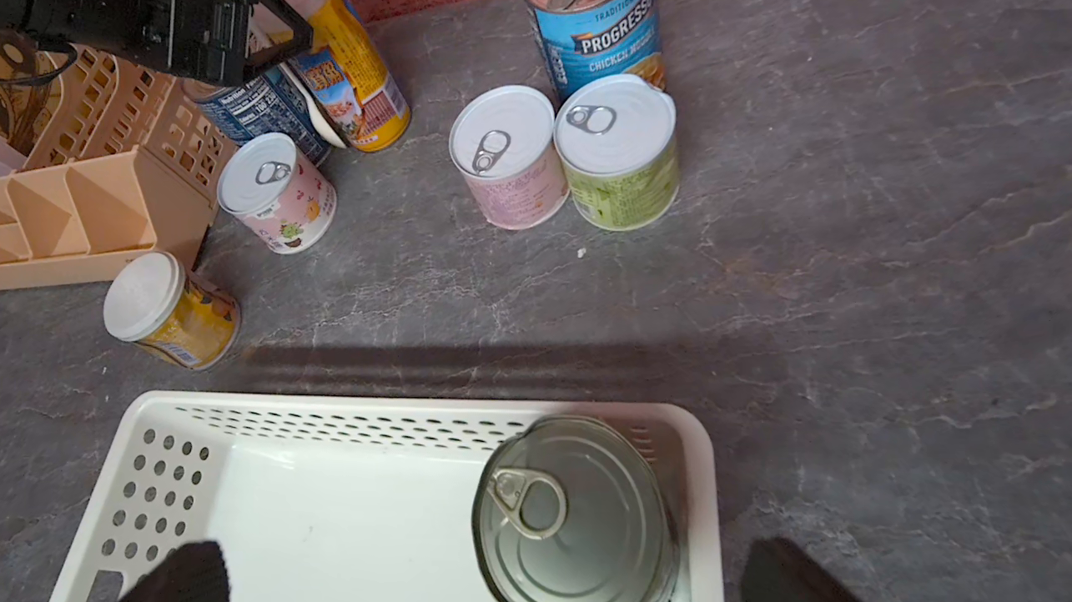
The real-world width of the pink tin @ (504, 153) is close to 7 centimeters.
